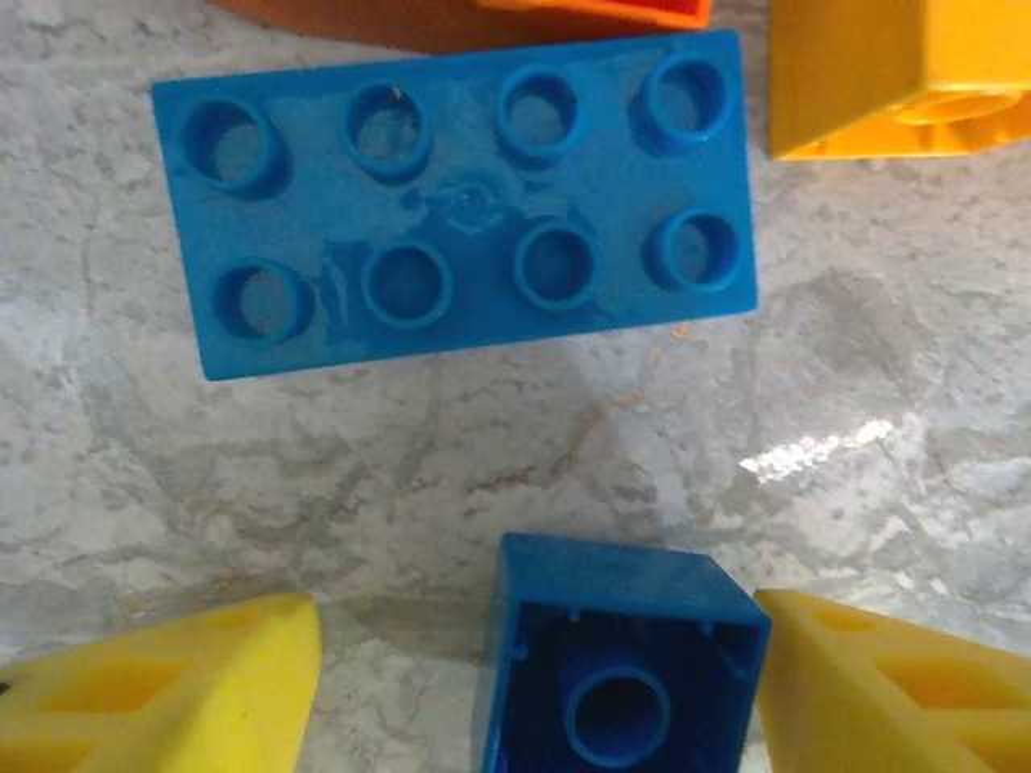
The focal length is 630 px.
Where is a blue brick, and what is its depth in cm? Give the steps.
Pixel: (377, 210)
Edges: (179, 231), (747, 175)
Size in pixels = √((747 - 179)² + (231 - 175)²) = 571 px
Physical size ≈ 6.2 cm
Depth = focal length · physical size / size in pixels = 630 · 6.2 / 571 = 6.8 cm
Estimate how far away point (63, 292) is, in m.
0.084
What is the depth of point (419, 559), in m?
0.094
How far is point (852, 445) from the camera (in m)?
0.098
